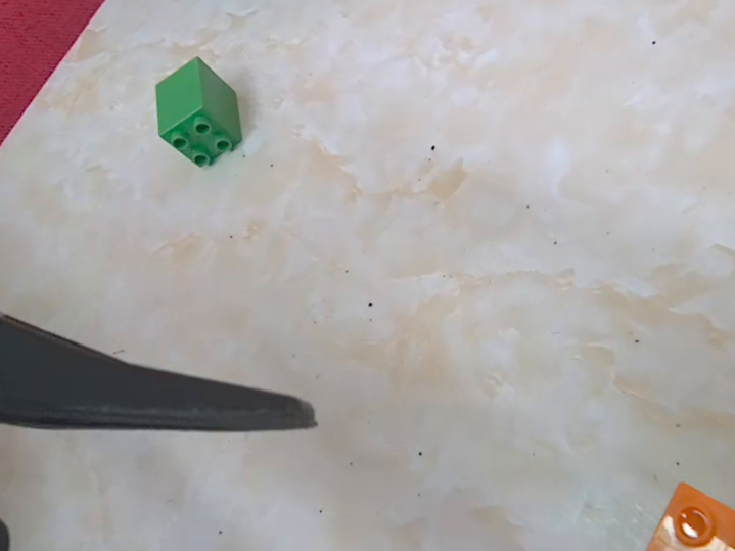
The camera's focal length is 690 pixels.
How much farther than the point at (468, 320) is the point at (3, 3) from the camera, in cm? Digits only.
28.9

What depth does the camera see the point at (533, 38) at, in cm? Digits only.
32.8

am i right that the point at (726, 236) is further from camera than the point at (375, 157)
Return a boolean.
False

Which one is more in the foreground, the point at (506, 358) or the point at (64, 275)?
point at (506, 358)

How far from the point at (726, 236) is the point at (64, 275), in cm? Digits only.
38.0

